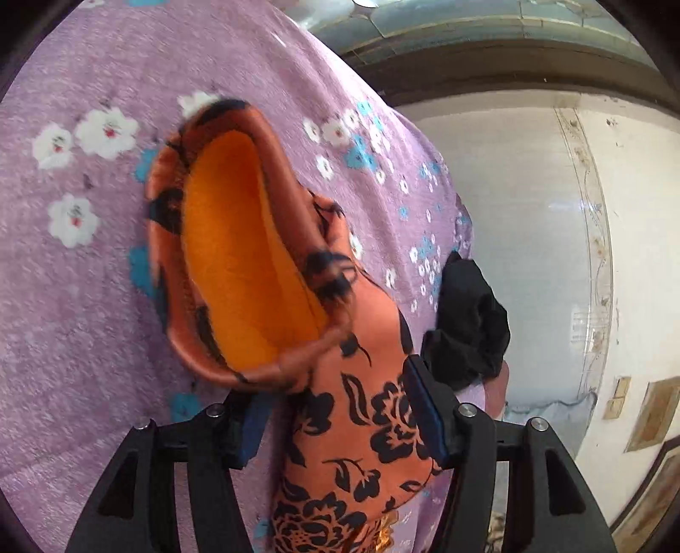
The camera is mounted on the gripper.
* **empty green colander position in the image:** not in frame
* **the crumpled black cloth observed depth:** 407 millimeters
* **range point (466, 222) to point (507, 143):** 377 millimeters
